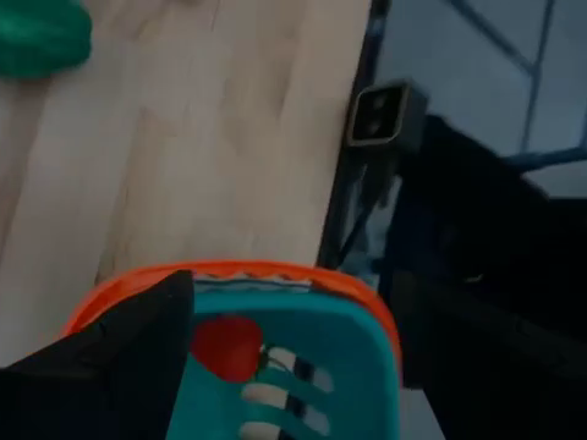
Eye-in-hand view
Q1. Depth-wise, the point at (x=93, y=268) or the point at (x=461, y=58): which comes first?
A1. the point at (x=93, y=268)

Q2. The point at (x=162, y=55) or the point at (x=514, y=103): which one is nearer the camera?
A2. the point at (x=162, y=55)

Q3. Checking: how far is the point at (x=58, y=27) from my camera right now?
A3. 16.4 centimeters

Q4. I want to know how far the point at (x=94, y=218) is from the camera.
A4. 20.8 centimeters

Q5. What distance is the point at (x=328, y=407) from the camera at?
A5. 23.8 centimeters

